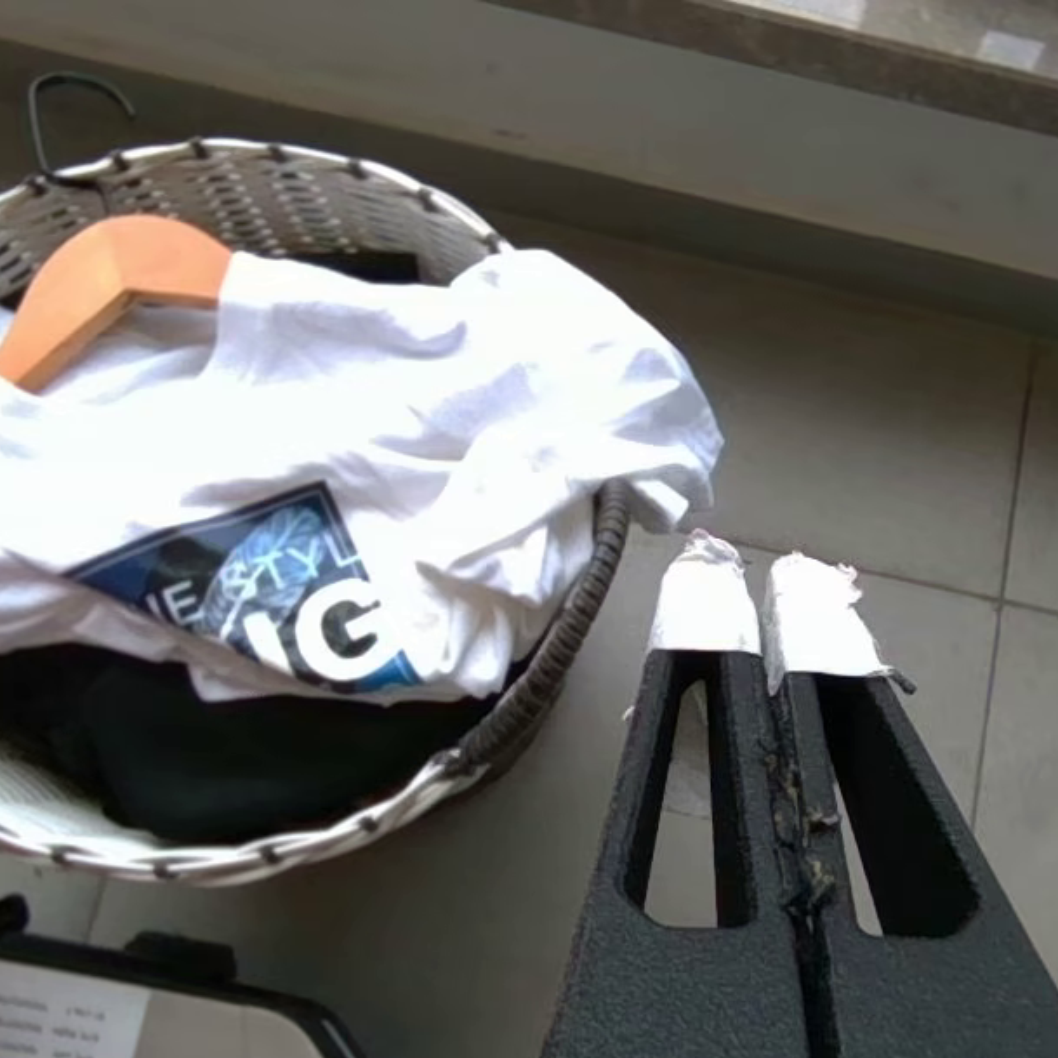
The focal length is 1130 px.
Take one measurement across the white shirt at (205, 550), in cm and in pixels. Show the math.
Physical span ≈ 18.3 cm
Opposite edges: (202, 314), (207, 696)
Span in the image = √((207 - 202)² + (696 - 314)²) = 382 px
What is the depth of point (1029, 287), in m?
0.87
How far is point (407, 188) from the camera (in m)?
0.53
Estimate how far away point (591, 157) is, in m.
0.84
